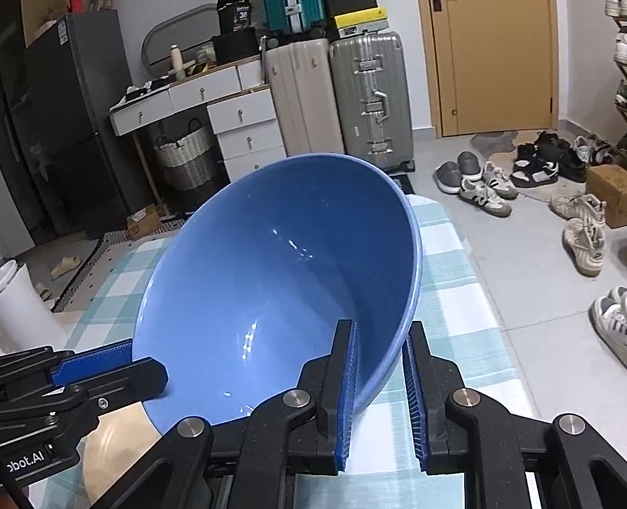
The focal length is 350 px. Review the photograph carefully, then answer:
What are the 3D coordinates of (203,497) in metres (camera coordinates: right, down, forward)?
(-0.026, 0.051, 0.057)

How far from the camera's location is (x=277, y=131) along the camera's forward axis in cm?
190.3

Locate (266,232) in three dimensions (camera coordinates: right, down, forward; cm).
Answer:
(-3.1, -1.4, 22.5)

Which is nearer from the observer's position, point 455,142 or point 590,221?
point 590,221

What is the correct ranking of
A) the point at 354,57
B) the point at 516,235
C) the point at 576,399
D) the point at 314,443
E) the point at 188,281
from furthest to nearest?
the point at 354,57 → the point at 516,235 → the point at 576,399 → the point at 188,281 → the point at 314,443

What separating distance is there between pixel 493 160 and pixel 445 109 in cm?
64.0

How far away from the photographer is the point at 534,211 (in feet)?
4.499

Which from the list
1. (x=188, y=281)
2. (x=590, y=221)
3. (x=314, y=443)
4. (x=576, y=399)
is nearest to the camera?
(x=314, y=443)

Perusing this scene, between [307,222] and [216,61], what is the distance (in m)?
2.019

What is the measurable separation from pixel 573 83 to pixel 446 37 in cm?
107.4

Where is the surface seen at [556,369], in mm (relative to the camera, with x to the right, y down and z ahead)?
(683, 345, 776)

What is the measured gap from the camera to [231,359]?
199mm

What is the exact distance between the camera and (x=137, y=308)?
61.6 centimetres

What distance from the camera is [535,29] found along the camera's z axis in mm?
1749

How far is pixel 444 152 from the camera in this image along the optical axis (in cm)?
214.4

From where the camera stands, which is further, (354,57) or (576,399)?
(354,57)

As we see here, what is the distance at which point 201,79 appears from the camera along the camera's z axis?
1.712 m

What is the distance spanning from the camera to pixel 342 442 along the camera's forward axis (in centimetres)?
7.0

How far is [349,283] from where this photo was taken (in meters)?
0.194

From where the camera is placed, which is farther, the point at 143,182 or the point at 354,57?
the point at 143,182

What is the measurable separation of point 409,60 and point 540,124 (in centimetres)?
120.8

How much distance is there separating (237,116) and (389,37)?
956 mm

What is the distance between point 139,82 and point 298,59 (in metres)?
1.445
